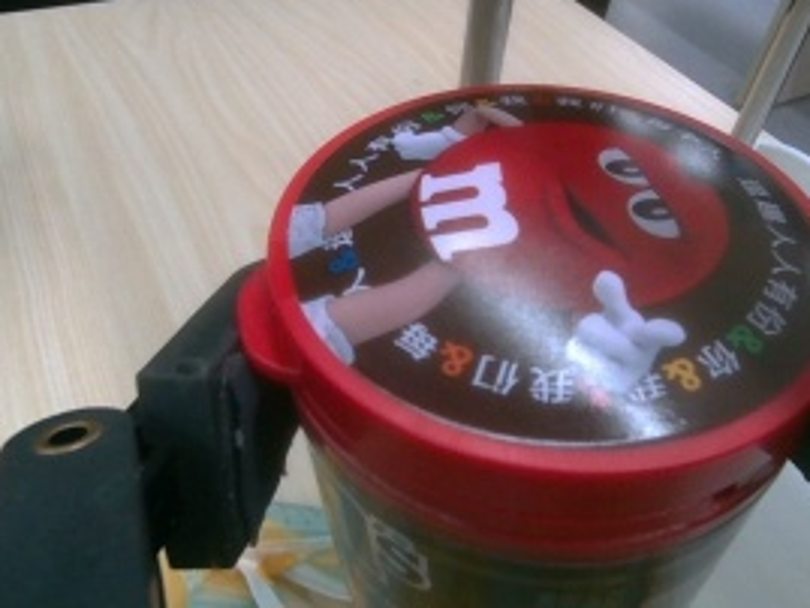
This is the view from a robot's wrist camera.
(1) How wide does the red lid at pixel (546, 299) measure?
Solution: 2.5 inches
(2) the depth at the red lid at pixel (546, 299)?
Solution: 2.8 inches
